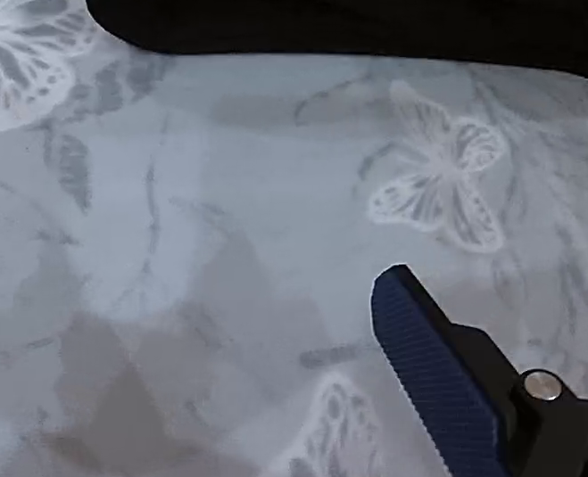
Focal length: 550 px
Input: How far is the spot at (506, 255) from me, looking through this camera? A rough figure will do. Don't use digits.
Output: twenty centimetres
Input: Tell me whether the spot at (25, 309) is closer to the camera than the spot at (354, 148). Return a boolean.
Output: true
Input: At what distance from the camera does the spot at (501, 284) appear? A rough figure will do. Don't use digits.
Output: twenty centimetres
Input: Can you tell if the spot at (222, 132) is more than 14 centimetres away from the camera? Return a boolean.
Output: true
Input: Length of the straight line joining the spot at (506, 255) and the spot at (94, 306)? A rough figure will do. Don't use digits.
Output: fifteen centimetres
Input: How far is the spot at (426, 1) from me, looking through this camera? A rough figure will do. Don't use digits.
Output: twenty centimetres
Input: Please tell me the depth of the spot at (94, 306) as seen from the camera. A rough figure will do. Don't use digits.
Output: sixteen centimetres
